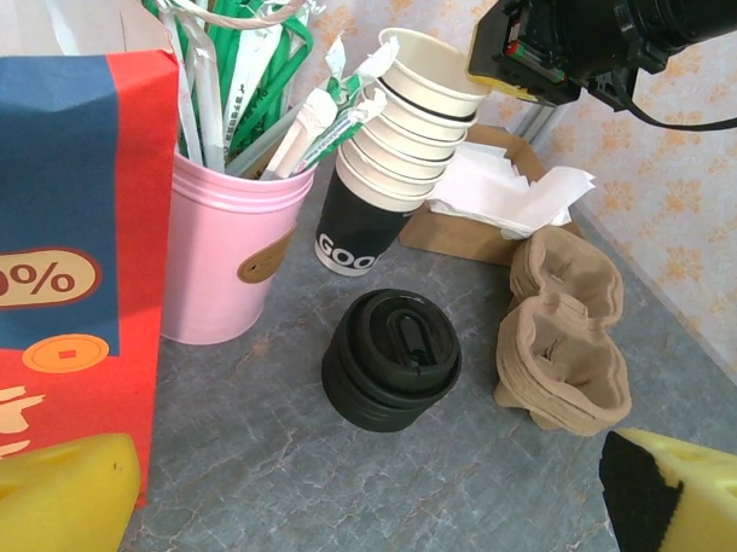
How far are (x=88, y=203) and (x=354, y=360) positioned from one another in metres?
0.232

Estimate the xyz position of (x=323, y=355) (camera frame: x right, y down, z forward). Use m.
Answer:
(-0.036, 0.064, 0.380)

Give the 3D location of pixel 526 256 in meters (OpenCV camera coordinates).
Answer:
(0.152, -0.019, 0.462)

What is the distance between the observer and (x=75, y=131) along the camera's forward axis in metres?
0.077

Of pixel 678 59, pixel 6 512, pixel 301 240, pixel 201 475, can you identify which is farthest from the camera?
pixel 678 59

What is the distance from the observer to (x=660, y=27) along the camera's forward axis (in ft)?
0.749

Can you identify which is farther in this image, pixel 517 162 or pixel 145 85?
pixel 517 162

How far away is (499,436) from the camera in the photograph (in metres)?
0.394

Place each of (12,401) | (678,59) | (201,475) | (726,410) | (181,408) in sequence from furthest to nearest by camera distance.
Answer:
(678,59)
(726,410)
(181,408)
(201,475)
(12,401)

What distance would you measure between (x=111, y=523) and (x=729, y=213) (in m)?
0.762

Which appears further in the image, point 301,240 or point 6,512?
point 301,240

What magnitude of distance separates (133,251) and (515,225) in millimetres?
422

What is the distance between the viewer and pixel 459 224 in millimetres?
488

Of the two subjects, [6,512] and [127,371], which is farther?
[127,371]

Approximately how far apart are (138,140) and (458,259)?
1.535 feet

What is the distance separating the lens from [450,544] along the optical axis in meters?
0.320

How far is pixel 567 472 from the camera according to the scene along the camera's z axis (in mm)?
397

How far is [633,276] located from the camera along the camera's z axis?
26.20 inches

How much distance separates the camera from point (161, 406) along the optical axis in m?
0.305

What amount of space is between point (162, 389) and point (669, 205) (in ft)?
2.314

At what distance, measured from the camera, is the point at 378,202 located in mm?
371

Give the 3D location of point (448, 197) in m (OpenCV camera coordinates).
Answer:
(0.093, -0.091, 0.553)

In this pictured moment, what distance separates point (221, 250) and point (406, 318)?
131mm
